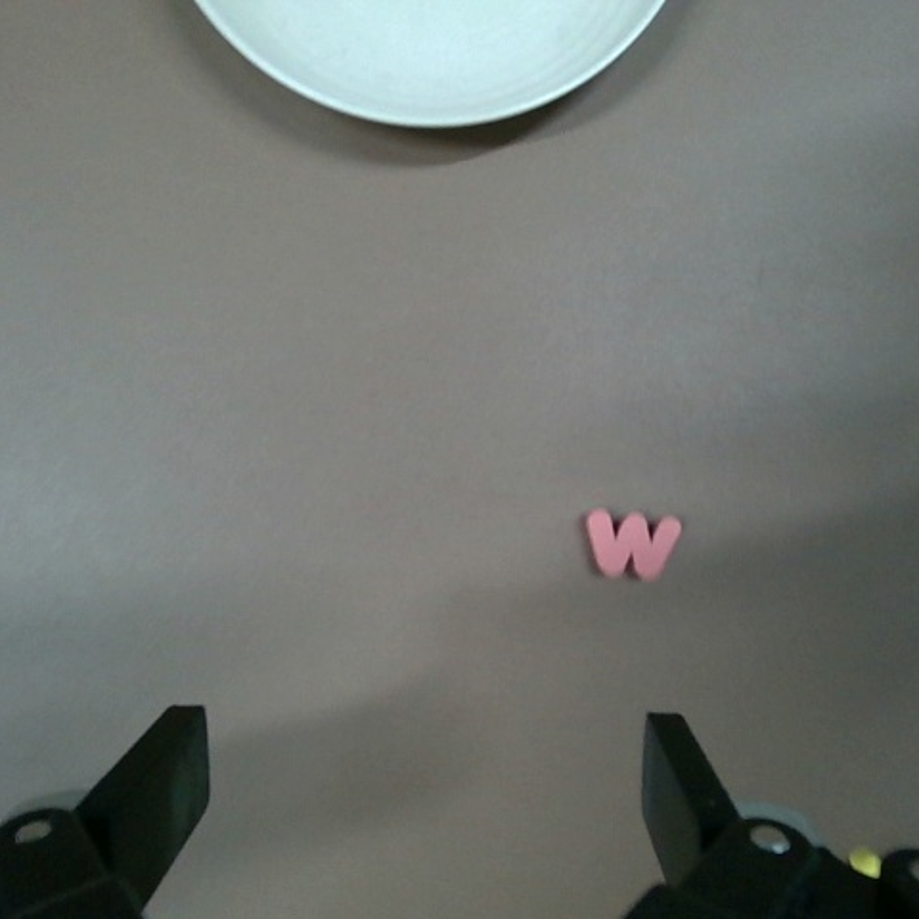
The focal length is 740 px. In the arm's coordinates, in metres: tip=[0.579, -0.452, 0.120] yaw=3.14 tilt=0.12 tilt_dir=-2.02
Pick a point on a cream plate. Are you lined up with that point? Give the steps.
Cream plate: at (397, 62)
Going straight down, the gripper lands at: (431, 633)
Gap right in the picture: about -0.008 m
Gap up in the picture: about 0.219 m
Picture right, in the arm's axes = (cos(yaw), sin(yaw)) = (cos(3.14), sin(3.14)) = (-1.000, 0.002)
Picture up, in the arm's axes = (-sin(yaw), cos(yaw)) = (-0.002, -1.000)
Move = gap right * picture right + gap up * picture up = -0.008 * (-1.000, 0.002) + 0.219 * (-0.002, -1.000) = (0.008, -0.219) m
New position = tip + move = (0.579, -0.452) + (0.008, -0.219) = (0.587, -0.671) m
Length of the move = sqrt(0.008^2 + (-0.219)^2) = 0.219 m
Lined up (within 0.02 m)? 0.219 >= 0.02, so no
